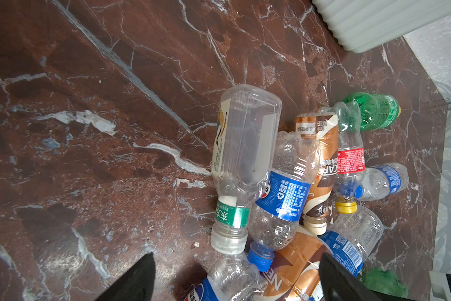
**Question:** Does the green bottle @ x=380, y=108 appear on the right-hand side relative to the gripper?
**Answer:** Yes

**Question:** Along the direction of approach, how far does the green bottle @ x=380, y=108 lie ahead of the tips? Roughly is fine.
**Answer:** 24 centimetres

**Question:** In the picture from the camera on the wrist, what's the up/down difference between the green bottle @ x=380, y=108 and the gripper's direction line? Roughly is fine.
**Answer:** Up: 3 centimetres

